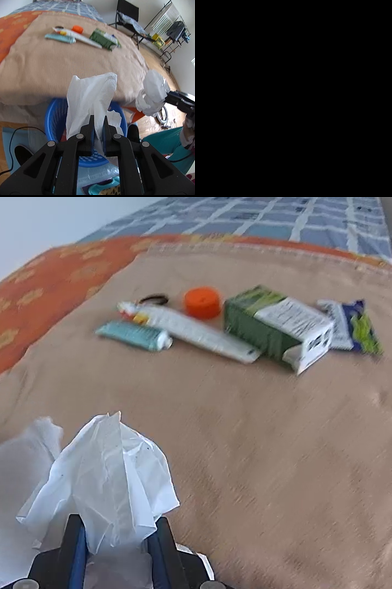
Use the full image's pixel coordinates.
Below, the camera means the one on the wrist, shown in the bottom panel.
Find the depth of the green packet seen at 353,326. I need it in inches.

14.1 in

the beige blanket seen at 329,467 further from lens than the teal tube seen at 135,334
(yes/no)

No

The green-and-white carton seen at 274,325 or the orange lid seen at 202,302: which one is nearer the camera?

The green-and-white carton

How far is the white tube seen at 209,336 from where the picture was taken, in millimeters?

370 mm

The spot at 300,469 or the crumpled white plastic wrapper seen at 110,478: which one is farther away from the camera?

The spot at 300,469

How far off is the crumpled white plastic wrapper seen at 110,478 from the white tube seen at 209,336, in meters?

0.279 m

